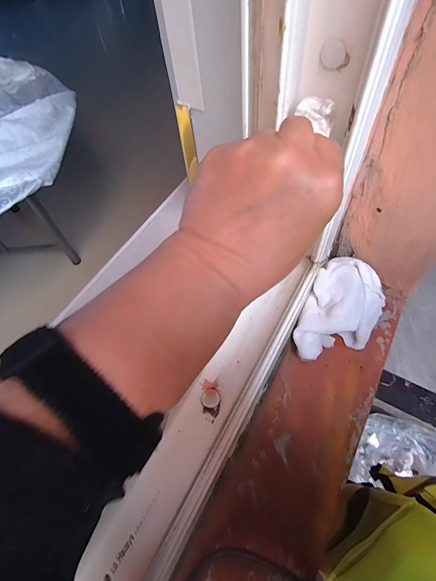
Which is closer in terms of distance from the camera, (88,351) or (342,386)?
(88,351)

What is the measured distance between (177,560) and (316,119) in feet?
1.091

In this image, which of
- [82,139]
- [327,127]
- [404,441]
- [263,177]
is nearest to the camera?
[263,177]

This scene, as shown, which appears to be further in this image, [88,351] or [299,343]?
[299,343]

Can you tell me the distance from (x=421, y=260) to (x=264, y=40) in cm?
24.5

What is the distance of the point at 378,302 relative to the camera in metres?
0.326

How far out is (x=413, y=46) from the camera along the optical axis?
19.6 cm

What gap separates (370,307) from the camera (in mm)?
322

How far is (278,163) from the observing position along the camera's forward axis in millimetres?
142

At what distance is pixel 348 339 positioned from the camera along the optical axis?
0.331 meters

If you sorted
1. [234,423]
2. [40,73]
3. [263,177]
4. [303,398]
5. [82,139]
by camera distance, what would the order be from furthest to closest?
[82,139], [40,73], [303,398], [234,423], [263,177]

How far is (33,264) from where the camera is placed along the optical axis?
1926mm

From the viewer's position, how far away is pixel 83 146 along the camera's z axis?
2422 millimetres

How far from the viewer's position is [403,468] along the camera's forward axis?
122.6cm

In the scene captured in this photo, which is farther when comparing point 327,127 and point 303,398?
point 303,398

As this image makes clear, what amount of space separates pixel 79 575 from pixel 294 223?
0.836 ft

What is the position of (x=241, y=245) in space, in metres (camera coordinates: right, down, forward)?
(0.012, -0.022, 0.156)

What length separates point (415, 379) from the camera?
1399mm

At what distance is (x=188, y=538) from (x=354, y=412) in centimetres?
17.8

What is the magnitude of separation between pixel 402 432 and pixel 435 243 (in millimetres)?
1202

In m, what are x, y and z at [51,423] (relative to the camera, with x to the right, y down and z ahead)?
(-0.055, 0.044, 0.103)

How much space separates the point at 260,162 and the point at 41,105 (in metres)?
1.587

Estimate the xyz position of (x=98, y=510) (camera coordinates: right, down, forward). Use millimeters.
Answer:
(-49, 91, 129)
